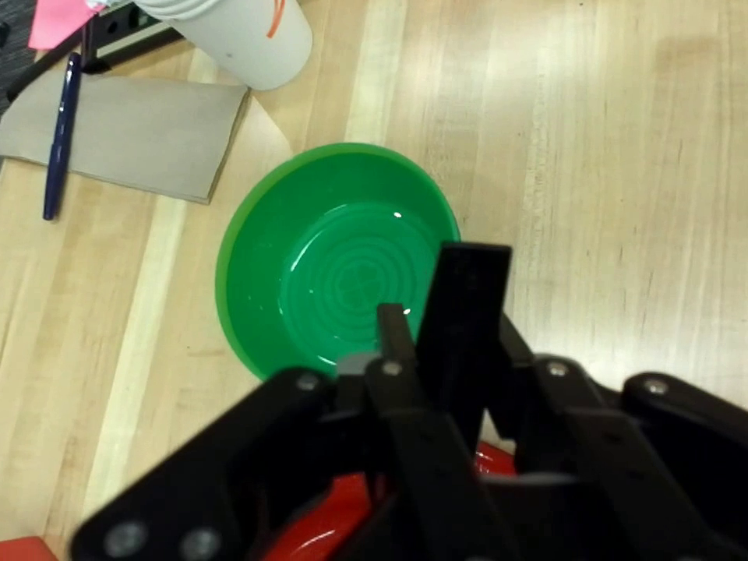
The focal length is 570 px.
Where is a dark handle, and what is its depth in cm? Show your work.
Pixel: (58, 140)
Opposite edges: (50, 219), (74, 52)
Size in the image = sqrt((74 - 50)^2 + (219 - 52)^2) = 169 px
True size ≈ 13.6 cm
Distance = focal length * true size / size in the image = 570 * 13.6 / 169 = 45.9 cm
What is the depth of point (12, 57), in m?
2.461
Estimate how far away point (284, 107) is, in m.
0.371
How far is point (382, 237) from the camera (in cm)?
30.3
